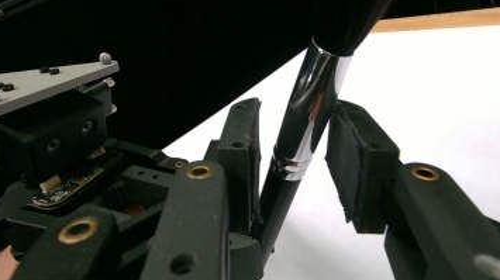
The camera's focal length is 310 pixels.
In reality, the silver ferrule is 12 mm wide.
